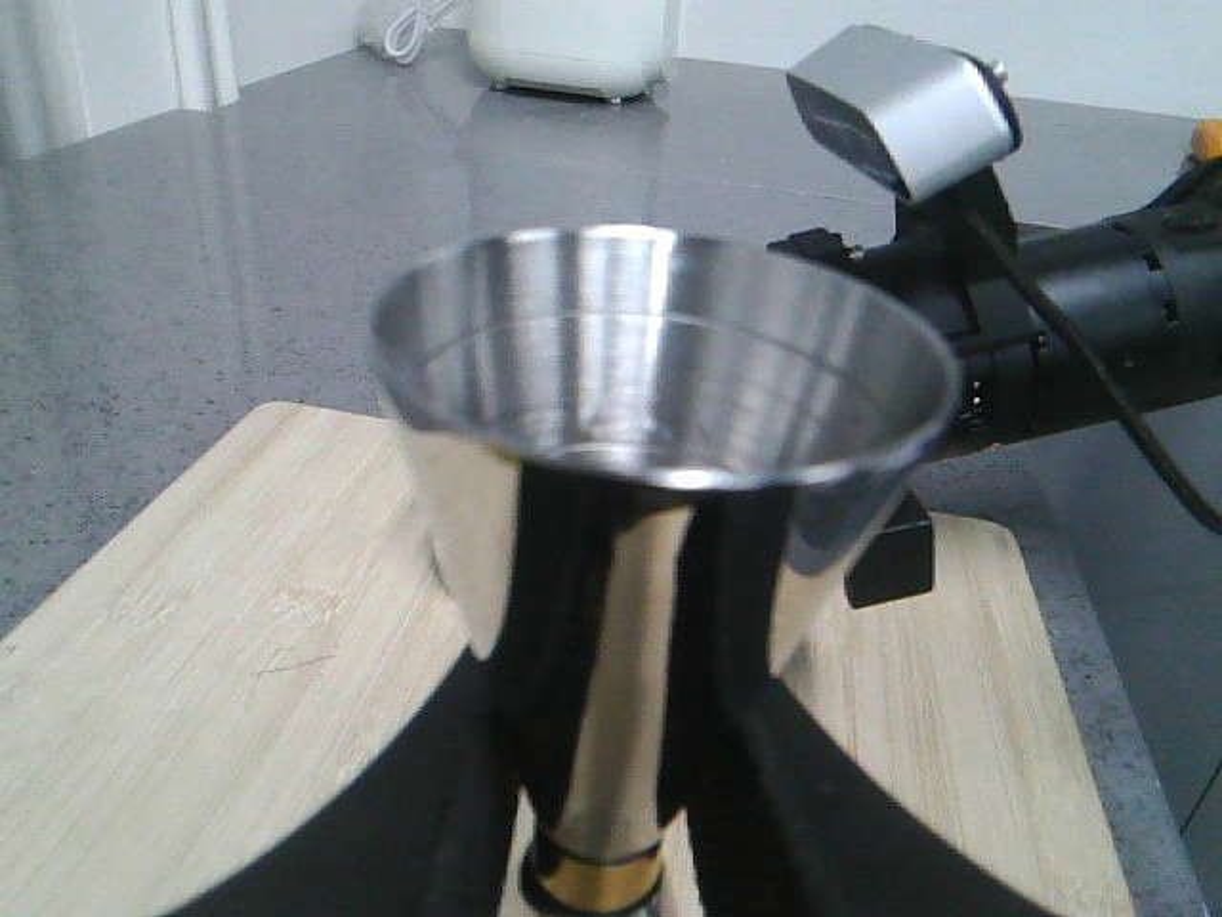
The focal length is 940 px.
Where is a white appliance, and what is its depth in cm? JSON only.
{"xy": [575, 39], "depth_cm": 90.4}
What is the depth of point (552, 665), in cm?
7.3
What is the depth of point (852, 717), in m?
0.25
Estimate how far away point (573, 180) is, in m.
0.71
